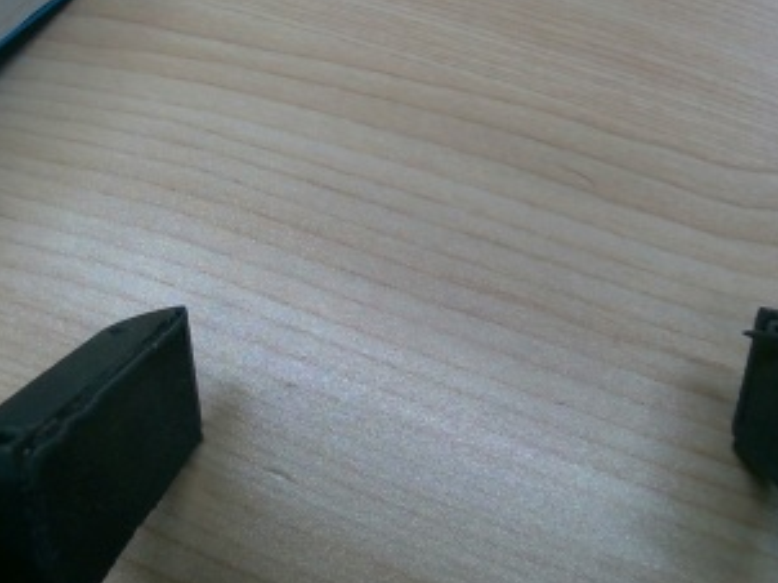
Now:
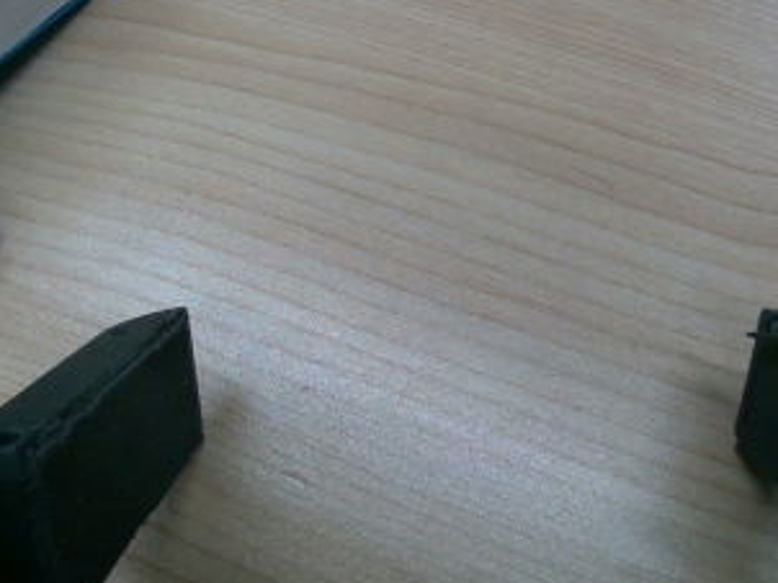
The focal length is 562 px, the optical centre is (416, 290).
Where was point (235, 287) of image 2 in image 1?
[219, 284]
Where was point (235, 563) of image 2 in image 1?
[218, 559]
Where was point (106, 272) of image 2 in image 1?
[89, 270]
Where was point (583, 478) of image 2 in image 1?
[565, 472]
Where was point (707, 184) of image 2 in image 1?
[689, 179]
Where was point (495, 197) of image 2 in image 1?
[479, 193]
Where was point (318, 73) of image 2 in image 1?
[302, 70]
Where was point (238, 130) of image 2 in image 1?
[222, 127]
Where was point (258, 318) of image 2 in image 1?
[242, 315]
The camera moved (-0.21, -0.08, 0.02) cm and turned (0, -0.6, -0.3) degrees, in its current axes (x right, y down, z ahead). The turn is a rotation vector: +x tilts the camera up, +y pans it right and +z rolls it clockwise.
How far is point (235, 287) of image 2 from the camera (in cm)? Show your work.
Match in image 1: (219, 284)
Lens distortion: small
With the camera's turn undone = (219, 284) rotated by (0, 0.6, 0.3) degrees = (226, 283)
Shift in x = 226 - 235 = -9 px, too small to triangulate
Estimated depth: about 10.9 cm
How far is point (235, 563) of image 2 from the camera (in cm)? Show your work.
Match in image 1: (218, 559)
Lens distortion: small
With the camera's turn undone = (218, 559) rotated by (0, 0.6, 0.3) degrees = (223, 557)
Shift in x = 223 - 235 = -12 px
Pixels from centre = 223 - 416 = -193 px
Depth = (focal length * move right - pixels from centre * move ahead) / shift = (562 * (-0.21) - (-193) * 0.02) / (-12) = (-118.02 - (-3.86)) / (-12) = -114.16 / (-12) = 9.5 cm
